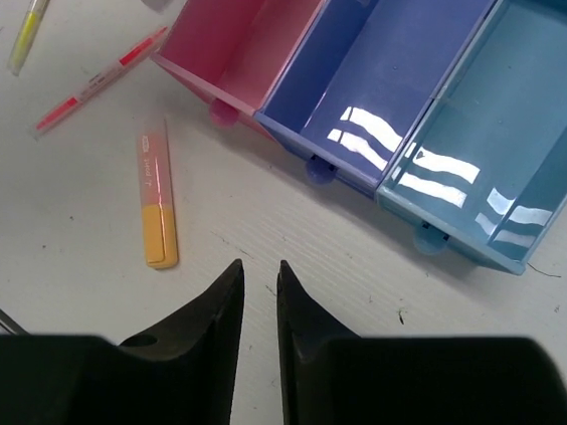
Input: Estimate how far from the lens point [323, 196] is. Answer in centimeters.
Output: 27.0 cm.
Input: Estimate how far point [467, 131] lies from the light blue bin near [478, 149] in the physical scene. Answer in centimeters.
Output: 1.3 cm.
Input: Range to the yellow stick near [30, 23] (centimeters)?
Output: 34.0 cm.
